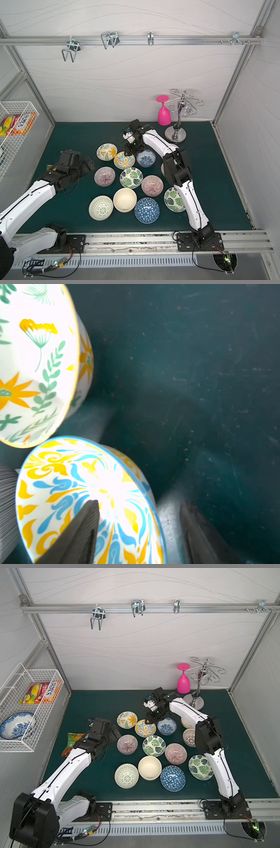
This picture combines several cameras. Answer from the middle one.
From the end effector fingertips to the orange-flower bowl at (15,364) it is 16.2 cm.
